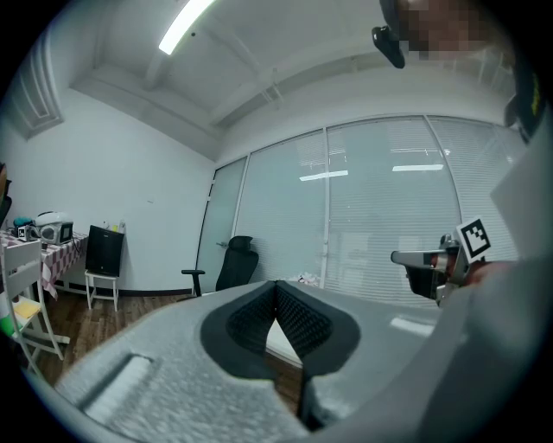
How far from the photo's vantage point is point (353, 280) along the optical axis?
819 mm

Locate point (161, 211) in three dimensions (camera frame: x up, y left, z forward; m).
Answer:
(0.113, 1.713, 1.589)

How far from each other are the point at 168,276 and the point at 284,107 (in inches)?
126.38

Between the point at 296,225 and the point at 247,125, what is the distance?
2150 millimetres

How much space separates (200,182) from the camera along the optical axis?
6.889ft

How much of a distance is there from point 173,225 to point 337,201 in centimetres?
224.9

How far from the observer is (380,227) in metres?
0.800

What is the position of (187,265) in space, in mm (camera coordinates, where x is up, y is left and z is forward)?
(-781, 1481, 1903)

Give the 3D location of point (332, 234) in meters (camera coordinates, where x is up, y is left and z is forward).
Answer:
(-0.119, -0.452, 0.988)

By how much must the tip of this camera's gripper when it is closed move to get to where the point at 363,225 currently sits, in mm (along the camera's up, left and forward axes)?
(6, -652, 764)

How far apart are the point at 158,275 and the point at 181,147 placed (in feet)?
6.890

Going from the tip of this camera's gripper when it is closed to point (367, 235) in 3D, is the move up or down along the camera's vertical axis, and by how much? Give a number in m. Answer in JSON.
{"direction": "down", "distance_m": 0.069}

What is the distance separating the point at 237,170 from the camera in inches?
74.33

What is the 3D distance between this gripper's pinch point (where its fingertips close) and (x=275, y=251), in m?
1.161

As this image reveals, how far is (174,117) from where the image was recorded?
1.632 metres

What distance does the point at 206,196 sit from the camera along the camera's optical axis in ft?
7.250

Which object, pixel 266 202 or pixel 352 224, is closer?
pixel 352 224

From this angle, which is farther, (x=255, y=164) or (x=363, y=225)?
(x=255, y=164)

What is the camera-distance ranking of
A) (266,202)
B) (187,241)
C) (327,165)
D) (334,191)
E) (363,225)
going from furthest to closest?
(187,241) → (266,202) → (327,165) → (334,191) → (363,225)

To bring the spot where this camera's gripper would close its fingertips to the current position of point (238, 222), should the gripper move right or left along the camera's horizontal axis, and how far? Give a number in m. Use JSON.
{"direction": "left", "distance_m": 0.468}

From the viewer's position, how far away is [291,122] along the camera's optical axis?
4.926ft

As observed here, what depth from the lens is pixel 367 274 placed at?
2.558 feet

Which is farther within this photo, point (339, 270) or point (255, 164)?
point (255, 164)

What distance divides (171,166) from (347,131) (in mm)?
2461

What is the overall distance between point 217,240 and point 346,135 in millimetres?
2056

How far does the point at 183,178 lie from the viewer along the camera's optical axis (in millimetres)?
1858

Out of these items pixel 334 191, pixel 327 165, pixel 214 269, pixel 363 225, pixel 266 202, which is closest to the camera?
pixel 363 225
